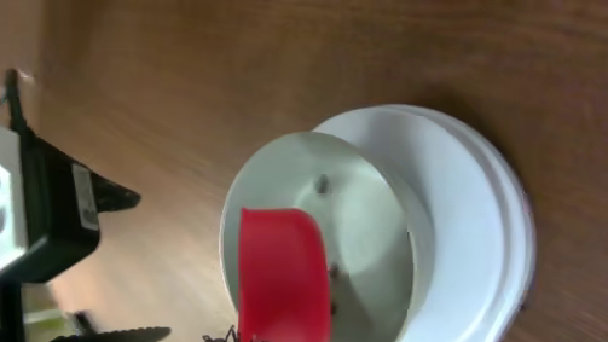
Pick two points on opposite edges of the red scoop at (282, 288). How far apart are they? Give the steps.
Real size ≈ 3.0 cm
Edge pixels: (239, 288), (329, 288)
Size in the image = 329 - 239 = 90 px
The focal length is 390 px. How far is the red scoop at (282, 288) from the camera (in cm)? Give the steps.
Distance from the camera = focal length * real size / size in the image = 390 * 3.0 / 90 = 13.0 cm
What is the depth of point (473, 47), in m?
0.206
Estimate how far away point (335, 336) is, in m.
0.213
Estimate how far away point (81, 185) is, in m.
0.156
